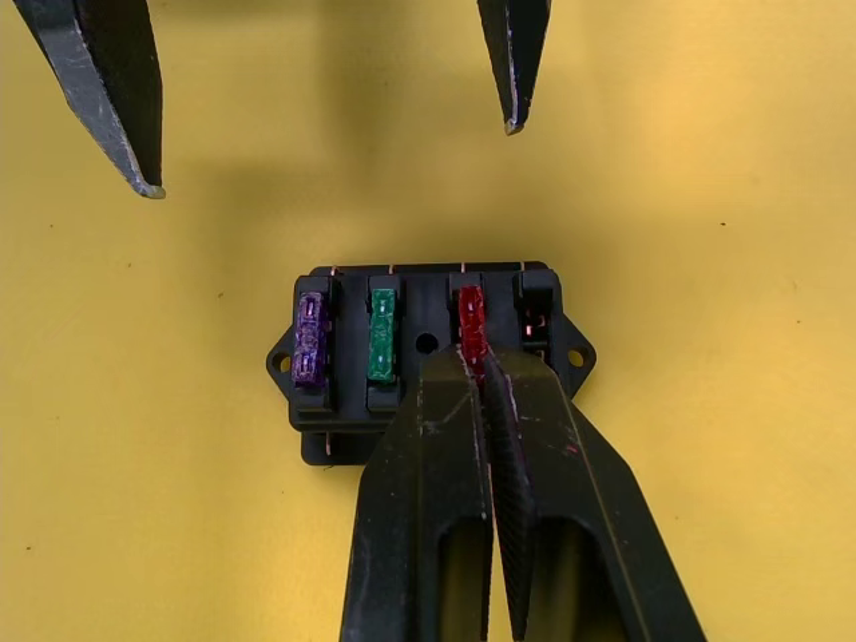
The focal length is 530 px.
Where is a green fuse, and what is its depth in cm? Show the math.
Position in the image: (381, 331)
Endpoints: (381, 381), (382, 289)
Size in pixels = sqrt((382 - 381)**2 + (381 - 289)**2) = 92 px
Actual size ~ 2.2 cm
Distance = focal length * actual size / size in pixels = 530 * 2.2 / 92 = 12.7 cm
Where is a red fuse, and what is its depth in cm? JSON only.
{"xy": [471, 300], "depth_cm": 11.3}
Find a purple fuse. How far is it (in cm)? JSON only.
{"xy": [310, 328], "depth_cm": 12.0}
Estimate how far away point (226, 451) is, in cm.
13.6
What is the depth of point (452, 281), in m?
0.129
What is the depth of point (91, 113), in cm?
9.6
